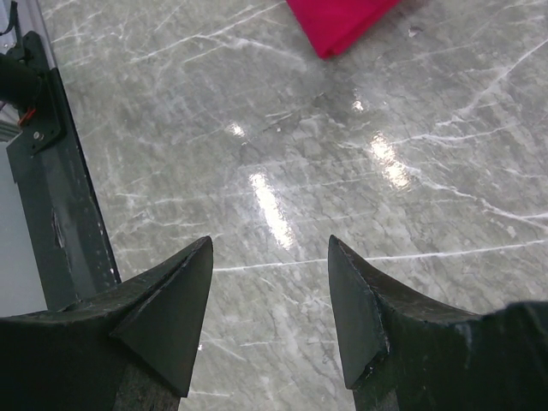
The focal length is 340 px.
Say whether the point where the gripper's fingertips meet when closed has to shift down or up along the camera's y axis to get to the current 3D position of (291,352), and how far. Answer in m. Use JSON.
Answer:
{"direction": "down", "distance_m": 0.124}

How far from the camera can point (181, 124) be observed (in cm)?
40.4

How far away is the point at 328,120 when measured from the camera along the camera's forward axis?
339 millimetres

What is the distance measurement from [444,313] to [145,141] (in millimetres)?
419

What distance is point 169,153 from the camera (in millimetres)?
404

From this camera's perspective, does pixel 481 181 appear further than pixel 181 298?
Yes

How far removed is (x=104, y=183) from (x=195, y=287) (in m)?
0.380

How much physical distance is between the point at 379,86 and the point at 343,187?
0.342 ft

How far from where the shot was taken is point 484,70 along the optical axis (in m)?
0.294

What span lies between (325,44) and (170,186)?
0.231 m

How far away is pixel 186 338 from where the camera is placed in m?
0.108

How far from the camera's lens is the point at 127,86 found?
1.459 feet

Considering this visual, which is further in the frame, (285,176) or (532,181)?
(285,176)

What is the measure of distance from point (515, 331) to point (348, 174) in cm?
29.6

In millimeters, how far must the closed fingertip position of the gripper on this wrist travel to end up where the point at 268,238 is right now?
196

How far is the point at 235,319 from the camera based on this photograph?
0.346m

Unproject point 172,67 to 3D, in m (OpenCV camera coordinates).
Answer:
(-0.136, -0.172, 0.421)

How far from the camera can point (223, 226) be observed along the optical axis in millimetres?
365

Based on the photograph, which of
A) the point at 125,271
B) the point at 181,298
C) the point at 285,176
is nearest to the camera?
the point at 181,298

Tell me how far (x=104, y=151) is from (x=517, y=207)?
467 millimetres

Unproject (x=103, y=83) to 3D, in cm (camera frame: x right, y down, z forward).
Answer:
(-24.6, -16.6, 46.2)

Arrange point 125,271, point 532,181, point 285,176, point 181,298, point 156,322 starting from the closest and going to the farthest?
point 156,322 → point 181,298 → point 532,181 → point 285,176 → point 125,271

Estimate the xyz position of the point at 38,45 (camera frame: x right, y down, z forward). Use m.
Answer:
(-0.374, -0.243, 0.514)

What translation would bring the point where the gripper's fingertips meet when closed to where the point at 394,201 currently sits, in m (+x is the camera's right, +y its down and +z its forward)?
(0.109, -0.020, 0.157)

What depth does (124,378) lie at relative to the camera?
69 millimetres

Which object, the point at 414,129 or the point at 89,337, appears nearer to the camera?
the point at 89,337

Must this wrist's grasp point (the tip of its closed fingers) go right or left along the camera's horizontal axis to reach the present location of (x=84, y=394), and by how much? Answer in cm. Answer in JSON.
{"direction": "left", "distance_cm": 2.9}
